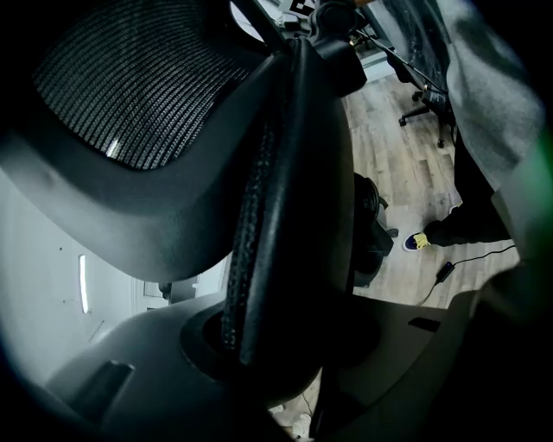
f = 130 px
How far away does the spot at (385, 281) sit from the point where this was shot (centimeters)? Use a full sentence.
Along the camera's viewing axis, the spot at (385, 281) is 67.2 cm out.
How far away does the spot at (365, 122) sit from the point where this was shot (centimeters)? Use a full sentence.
Along the camera's viewing axis, the spot at (365, 122) is 101.7 cm out.
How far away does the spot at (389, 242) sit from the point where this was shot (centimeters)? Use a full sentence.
Along the camera's viewing axis, the spot at (389, 242) is 41.1 cm out.
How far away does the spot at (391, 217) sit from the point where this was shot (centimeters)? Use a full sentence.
Along the camera's viewing axis, the spot at (391, 217) is 74.9 cm out.
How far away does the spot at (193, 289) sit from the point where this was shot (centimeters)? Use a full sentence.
Along the camera's viewing axis, the spot at (193, 289) is 109.4 cm out.
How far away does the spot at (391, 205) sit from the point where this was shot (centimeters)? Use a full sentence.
Along the camera's viewing axis, the spot at (391, 205) is 76.3 cm out.
